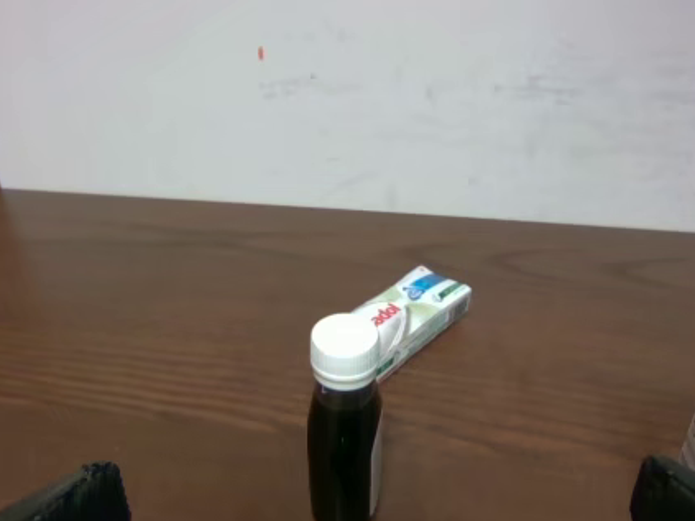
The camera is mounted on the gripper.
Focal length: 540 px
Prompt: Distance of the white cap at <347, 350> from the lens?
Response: Depth: 22.6 cm.

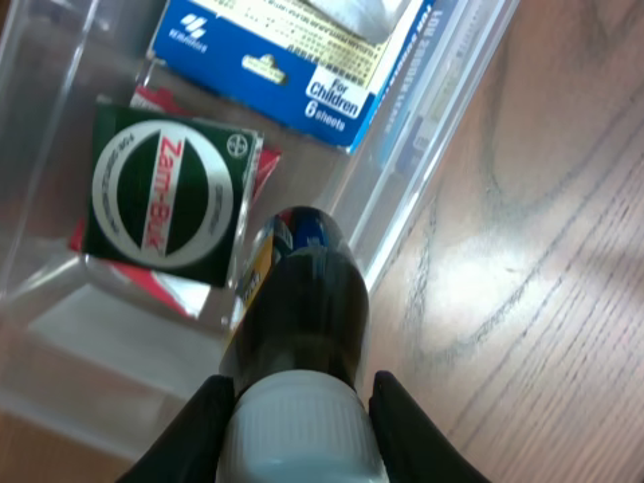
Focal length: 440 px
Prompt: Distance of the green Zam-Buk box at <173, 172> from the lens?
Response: Depth: 16.3 cm.

